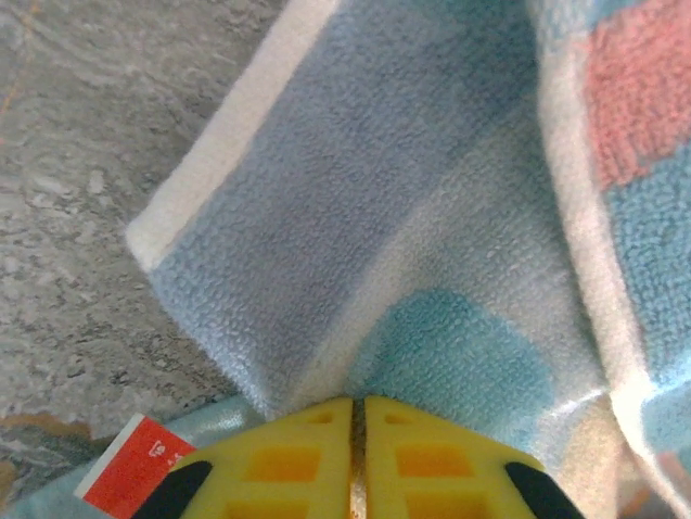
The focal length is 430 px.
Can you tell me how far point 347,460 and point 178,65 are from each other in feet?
0.225

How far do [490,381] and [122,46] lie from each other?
0.087 m

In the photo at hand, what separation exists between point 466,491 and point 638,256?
49 millimetres

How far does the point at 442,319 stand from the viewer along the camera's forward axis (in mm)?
82

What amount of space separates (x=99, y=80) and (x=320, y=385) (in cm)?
6.6

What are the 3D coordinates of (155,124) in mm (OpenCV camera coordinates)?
(-31, -22, 71)

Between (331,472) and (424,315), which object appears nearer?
(331,472)

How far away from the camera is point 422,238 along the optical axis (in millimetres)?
81

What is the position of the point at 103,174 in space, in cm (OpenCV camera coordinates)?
(-4.0, -1.4, 7.0)

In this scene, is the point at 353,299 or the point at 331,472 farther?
the point at 353,299

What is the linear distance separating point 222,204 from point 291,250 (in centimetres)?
1.5

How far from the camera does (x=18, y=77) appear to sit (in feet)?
0.208

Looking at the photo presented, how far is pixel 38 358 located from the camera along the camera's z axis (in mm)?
73

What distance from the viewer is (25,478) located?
7.7 centimetres

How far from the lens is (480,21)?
0.072 meters

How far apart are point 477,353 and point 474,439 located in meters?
0.017

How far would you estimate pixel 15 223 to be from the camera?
0.068 meters

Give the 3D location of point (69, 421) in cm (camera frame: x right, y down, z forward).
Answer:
(-5.0, 3.0, 7.8)

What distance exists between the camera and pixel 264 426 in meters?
0.076

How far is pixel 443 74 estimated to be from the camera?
0.243 feet
